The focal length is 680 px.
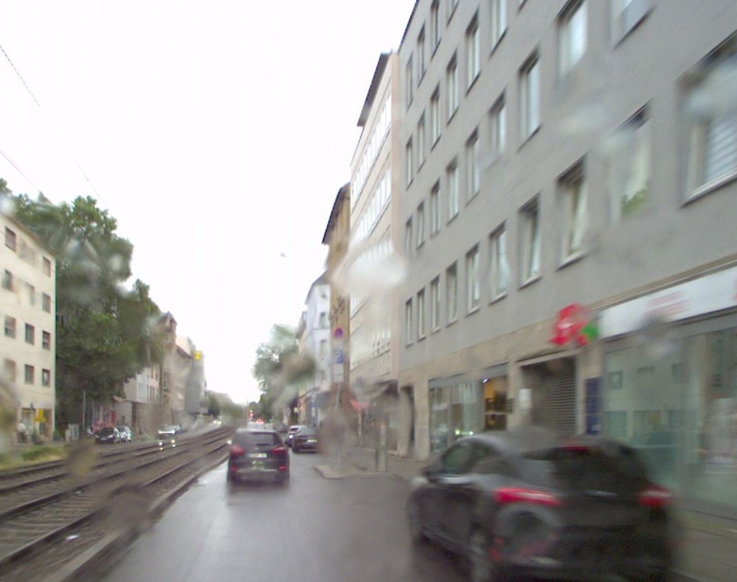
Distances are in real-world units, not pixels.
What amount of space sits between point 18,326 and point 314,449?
2702cm

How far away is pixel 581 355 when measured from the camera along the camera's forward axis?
1381 centimetres

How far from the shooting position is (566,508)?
589 centimetres

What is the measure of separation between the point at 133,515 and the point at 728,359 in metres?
9.70

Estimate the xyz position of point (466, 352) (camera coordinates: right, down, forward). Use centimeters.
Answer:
(277, 191, 2124)

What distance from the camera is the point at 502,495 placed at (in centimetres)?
601

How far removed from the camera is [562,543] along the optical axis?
18.9 feet

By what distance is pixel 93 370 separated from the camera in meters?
64.0

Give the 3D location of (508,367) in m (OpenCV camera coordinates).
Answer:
(3.34, 1.97, 17.67)

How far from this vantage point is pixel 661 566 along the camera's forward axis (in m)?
5.96

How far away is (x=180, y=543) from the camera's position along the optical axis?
8.18 meters

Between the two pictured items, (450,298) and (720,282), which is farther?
(450,298)

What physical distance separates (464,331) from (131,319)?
49367mm

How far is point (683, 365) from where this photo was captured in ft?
35.4

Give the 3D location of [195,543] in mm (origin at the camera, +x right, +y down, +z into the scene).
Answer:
(-2266, 3235, 8250)

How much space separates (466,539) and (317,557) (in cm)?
200

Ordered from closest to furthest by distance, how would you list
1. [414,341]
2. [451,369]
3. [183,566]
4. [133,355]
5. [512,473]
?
[512,473]
[183,566]
[451,369]
[414,341]
[133,355]

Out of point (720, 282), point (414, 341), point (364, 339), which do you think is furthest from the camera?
point (364, 339)

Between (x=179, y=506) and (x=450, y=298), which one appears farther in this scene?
(x=450, y=298)

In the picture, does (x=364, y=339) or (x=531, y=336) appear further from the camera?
(x=364, y=339)

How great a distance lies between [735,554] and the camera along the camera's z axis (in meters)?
7.58

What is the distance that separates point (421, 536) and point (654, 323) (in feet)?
17.6

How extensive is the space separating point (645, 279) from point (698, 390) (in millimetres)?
1944
